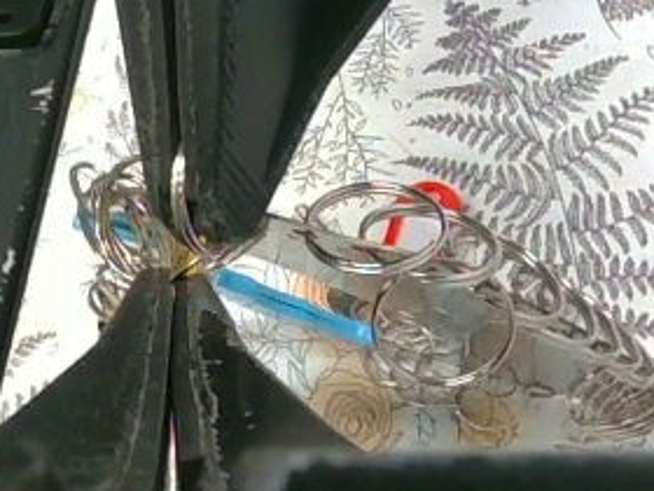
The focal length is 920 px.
> How far does point (174, 265) lie from the point of view of this shot (metres)? Number only.
0.135
> Is point (202, 398) farther from the camera than point (554, 288)?
no
> Camera distance of point (358, 132) (metres)? Number only.
0.339
> camera to point (503, 234) distance pls
(Unit: metres) Number only.
0.315
> Estimate the distance from the camera to point (524, 181). (Unit: metres) Number only.
0.326
> Calculate the distance from point (174, 265) to point (442, 120). (Unit: metres) Number only.
0.220
